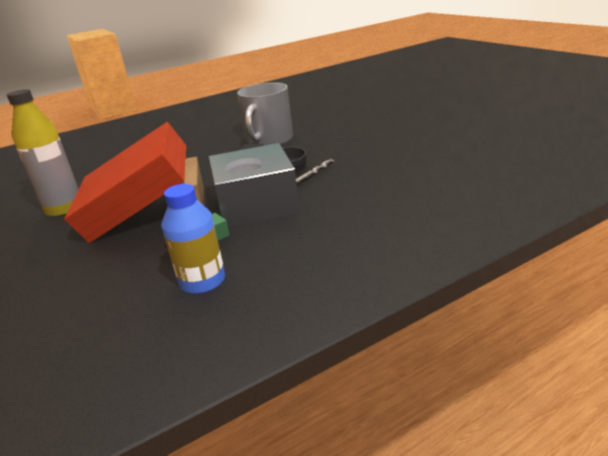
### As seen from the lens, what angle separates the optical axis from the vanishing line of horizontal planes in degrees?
30°.

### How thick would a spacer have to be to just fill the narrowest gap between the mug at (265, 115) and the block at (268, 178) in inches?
5.5 in.

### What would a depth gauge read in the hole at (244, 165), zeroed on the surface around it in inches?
0.3 in.

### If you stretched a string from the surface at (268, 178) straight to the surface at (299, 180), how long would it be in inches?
4.5 in.

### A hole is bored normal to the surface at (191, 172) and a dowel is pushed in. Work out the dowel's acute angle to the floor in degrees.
88°.

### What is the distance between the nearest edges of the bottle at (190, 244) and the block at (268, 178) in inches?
3.3 in.

